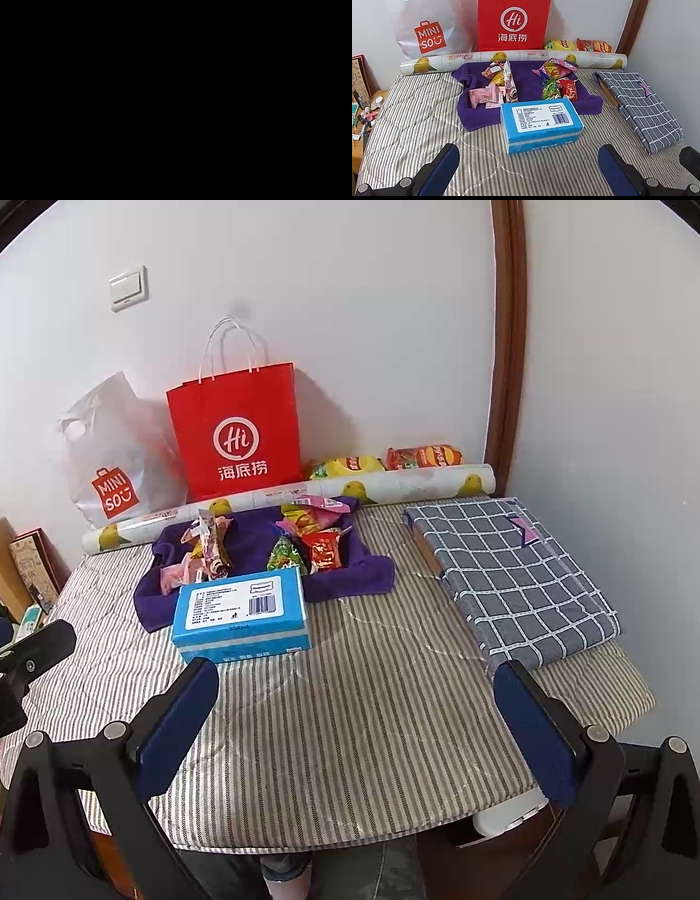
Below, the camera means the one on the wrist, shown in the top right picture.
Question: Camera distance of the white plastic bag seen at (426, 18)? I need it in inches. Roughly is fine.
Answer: 16 inches

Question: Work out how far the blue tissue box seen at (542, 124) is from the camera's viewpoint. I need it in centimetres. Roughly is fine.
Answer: 33 centimetres

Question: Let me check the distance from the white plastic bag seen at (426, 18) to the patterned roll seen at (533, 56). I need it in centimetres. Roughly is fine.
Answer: 35 centimetres

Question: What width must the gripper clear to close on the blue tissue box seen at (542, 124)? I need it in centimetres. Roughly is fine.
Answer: 10 centimetres

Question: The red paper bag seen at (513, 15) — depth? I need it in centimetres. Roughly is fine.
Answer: 50 centimetres

